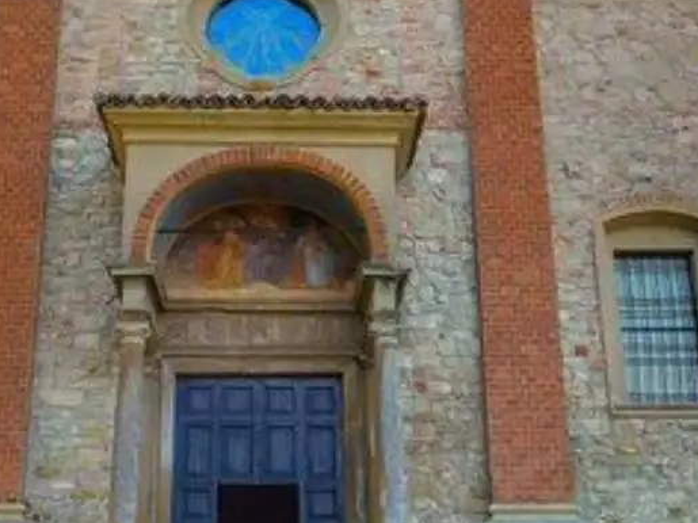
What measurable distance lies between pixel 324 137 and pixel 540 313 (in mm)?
3045

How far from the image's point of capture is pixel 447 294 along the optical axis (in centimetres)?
1285

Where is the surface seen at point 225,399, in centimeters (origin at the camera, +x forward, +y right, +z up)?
(1262, -137, -152)

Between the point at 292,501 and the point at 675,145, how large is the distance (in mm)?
6011

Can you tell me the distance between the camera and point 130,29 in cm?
1366

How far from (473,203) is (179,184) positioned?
342 centimetres

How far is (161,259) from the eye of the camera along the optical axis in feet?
41.5

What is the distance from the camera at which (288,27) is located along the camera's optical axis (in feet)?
46.2

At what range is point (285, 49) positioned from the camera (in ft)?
45.7

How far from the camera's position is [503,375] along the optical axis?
492 inches

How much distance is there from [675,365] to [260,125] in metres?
5.32

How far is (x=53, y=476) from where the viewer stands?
11.9 m

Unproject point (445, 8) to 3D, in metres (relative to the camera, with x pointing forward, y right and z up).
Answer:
(14.03, 1.16, 3.09)

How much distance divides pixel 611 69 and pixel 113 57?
5.96m

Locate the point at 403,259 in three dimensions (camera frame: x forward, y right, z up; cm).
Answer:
(1262, 58, 3)

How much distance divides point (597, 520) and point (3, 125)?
25.8 feet

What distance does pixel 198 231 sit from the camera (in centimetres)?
1303

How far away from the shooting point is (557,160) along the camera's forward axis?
13449mm
